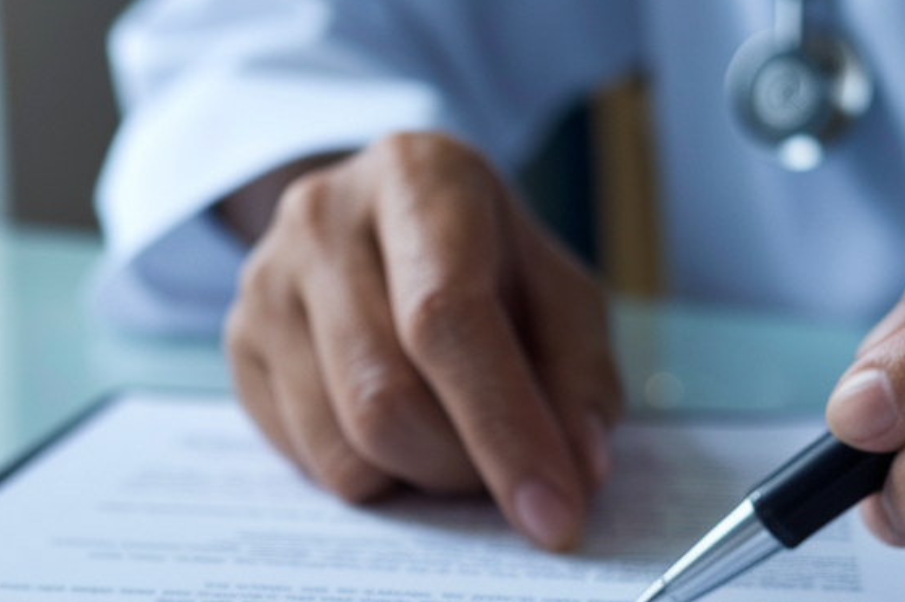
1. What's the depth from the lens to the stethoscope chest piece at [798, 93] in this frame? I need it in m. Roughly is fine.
It's roughly 0.54m from the lens.
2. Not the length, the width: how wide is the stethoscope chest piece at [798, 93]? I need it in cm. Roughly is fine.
I'd put it at 4cm.
